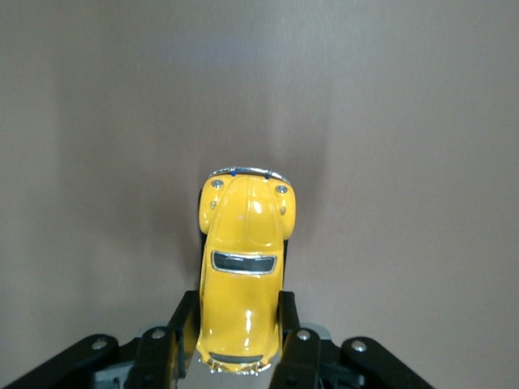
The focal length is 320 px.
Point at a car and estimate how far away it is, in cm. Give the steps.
Location: (244, 267)
Edges: (201, 270), (284, 271)
Size in pixels = sqrt((284 - 201)^2 + (271 - 270)^2) = 83 px
Actual size: about 3.8 cm
Depth = focal length * actual size / size in pixels = 320 * 3.8 / 83 = 14.7 cm
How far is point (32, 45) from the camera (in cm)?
15.2
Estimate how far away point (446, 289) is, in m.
0.18
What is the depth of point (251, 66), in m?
0.16
